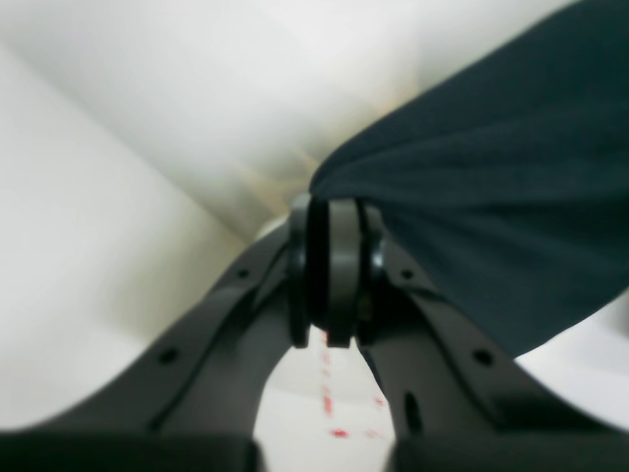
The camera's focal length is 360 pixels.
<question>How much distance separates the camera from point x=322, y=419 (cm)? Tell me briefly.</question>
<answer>Depth: 50.2 cm.</answer>
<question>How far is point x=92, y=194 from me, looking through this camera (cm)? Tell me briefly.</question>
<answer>The depth is 53.6 cm.</answer>
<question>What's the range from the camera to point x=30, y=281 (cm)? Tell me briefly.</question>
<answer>It's 45.3 cm away.</answer>
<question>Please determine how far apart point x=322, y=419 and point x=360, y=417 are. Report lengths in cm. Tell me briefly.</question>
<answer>Looks like 5.9 cm.</answer>
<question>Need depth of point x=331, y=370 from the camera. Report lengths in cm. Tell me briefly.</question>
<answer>Approximately 53.6 cm.</answer>
